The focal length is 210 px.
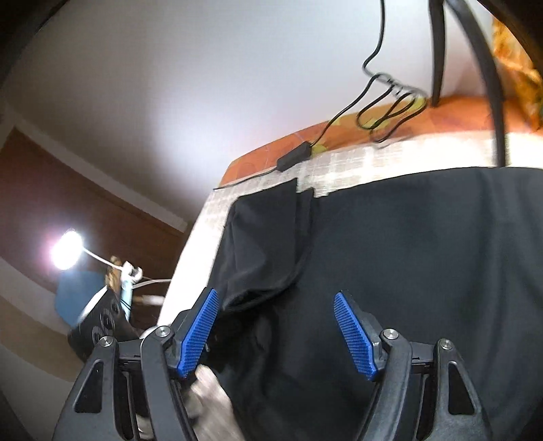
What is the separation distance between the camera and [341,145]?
25.8 centimetres

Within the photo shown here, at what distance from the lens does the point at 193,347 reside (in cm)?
7.0

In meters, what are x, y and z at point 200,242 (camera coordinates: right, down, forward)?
(-0.157, 0.020, 0.441)

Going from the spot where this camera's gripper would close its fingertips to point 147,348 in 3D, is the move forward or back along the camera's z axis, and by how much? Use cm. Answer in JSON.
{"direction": "back", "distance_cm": 7.1}

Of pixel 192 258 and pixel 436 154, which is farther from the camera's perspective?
pixel 192 258

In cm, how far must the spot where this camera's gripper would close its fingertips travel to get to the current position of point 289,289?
8.4

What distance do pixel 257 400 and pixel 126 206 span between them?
4.672 feet

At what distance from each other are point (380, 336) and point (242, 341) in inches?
6.51

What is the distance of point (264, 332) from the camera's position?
19.9 cm

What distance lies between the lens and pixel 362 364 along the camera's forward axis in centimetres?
6.2

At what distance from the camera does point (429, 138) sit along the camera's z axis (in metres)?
0.163

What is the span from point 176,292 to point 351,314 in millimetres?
444

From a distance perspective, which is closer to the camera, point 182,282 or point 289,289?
point 289,289

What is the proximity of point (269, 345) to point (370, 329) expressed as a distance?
0.143 metres

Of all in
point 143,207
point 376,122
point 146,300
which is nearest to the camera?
point 376,122

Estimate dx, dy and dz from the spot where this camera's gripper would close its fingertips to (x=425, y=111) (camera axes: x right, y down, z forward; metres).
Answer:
(0.184, -0.184, 0.043)

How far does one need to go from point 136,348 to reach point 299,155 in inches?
11.96

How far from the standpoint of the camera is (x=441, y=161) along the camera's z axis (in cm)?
14.8

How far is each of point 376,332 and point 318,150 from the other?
271mm

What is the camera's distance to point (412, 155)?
0.575ft

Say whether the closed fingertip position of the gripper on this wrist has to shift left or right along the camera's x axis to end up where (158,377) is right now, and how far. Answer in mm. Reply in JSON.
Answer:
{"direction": "left", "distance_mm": 36}

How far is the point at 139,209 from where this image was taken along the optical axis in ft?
4.041

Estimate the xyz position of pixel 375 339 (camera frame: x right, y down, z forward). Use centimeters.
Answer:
(3.9, 4.0, 6.6)

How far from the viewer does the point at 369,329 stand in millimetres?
72

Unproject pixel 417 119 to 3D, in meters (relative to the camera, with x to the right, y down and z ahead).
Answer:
(0.172, -0.135, 0.179)

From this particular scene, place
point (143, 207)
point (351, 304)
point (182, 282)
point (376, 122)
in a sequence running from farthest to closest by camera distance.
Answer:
point (143, 207), point (182, 282), point (376, 122), point (351, 304)

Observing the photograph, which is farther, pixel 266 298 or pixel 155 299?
pixel 155 299
